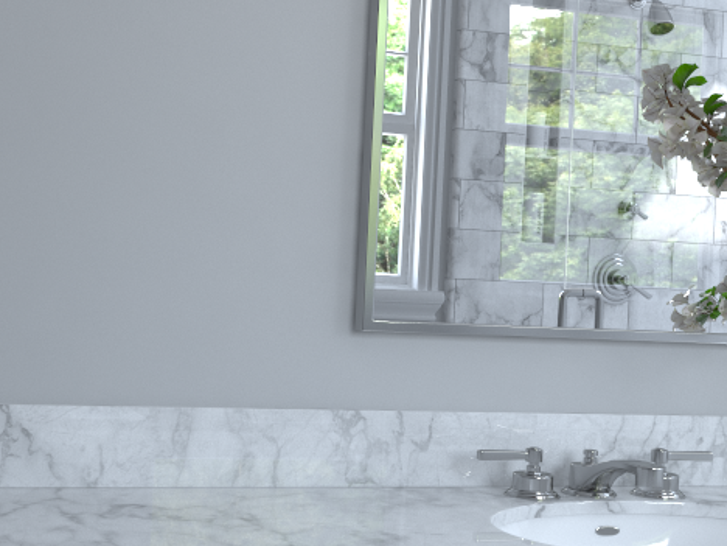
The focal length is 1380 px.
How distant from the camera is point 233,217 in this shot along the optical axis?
192 centimetres

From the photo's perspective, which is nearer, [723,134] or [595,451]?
[595,451]

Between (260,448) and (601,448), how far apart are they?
21.1 inches

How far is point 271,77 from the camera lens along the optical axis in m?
1.94

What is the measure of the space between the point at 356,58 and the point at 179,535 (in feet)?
2.51

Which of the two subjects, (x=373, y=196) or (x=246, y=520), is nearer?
(x=246, y=520)

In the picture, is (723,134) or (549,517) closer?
(549,517)

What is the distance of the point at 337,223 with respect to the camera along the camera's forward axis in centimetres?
197

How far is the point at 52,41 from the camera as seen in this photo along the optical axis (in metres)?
1.83

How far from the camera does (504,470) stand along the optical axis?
6.71 ft

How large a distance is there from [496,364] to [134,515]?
0.64 m

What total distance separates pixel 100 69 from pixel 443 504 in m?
0.75

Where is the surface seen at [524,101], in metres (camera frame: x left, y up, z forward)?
(-0.24, 0.25, 2.04)

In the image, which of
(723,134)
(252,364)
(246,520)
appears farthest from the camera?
(723,134)

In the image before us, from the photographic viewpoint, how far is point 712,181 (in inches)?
84.6

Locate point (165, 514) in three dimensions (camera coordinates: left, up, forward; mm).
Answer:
(242, -293, 1683)

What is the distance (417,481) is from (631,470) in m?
0.31

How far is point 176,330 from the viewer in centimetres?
190

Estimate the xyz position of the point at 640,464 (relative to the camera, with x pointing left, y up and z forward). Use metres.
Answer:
(-0.38, -0.26, 1.88)

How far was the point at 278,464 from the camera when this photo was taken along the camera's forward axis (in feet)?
6.33

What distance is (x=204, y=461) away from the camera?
189 cm

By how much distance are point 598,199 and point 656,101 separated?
0.59 ft

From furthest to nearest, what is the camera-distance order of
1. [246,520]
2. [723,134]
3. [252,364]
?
[723,134]
[252,364]
[246,520]
